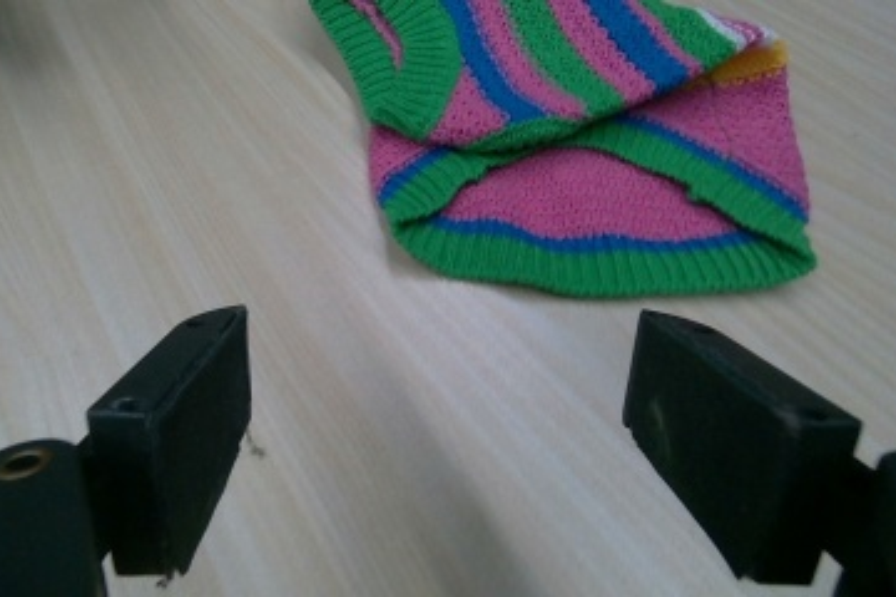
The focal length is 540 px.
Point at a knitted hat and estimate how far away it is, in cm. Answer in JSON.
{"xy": [588, 165], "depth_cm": 20.5}
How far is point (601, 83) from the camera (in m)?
0.205
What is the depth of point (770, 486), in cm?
6.5
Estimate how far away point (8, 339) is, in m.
0.186
